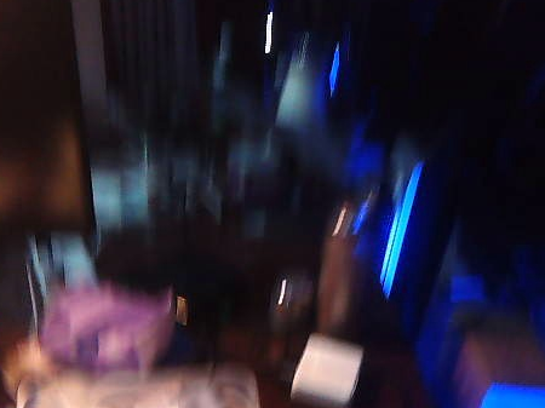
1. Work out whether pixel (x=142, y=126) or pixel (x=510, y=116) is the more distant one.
pixel (x=510, y=116)
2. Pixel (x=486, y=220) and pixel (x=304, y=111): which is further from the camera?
pixel (x=486, y=220)
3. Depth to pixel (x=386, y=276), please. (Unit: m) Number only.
1.08
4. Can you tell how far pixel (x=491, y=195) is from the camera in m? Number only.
2.06
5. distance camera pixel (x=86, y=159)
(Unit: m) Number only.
0.68
